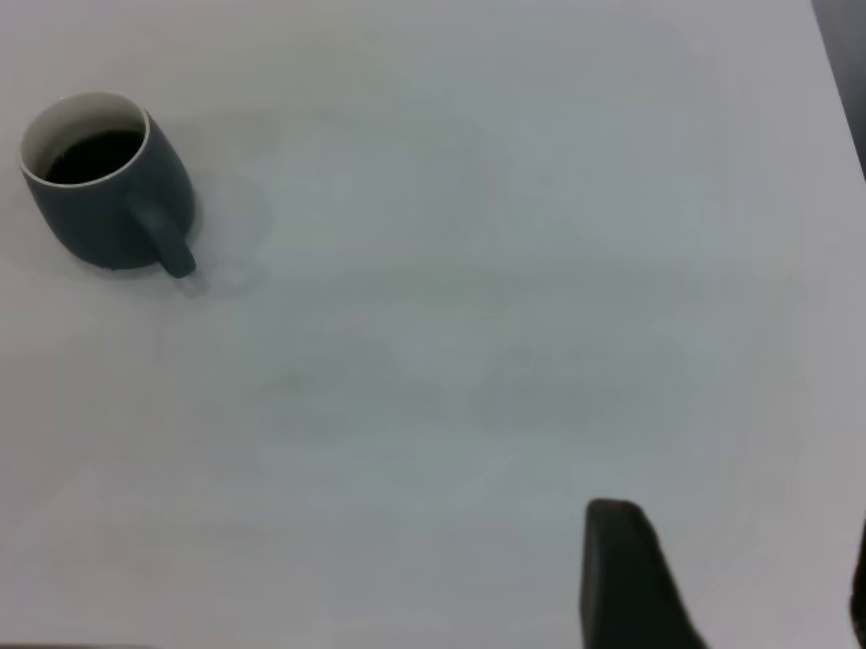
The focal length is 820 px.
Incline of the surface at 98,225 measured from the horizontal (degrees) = 85
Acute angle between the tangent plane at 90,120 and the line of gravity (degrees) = 30
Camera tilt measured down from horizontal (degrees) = 61
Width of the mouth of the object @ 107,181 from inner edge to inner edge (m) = 0.079
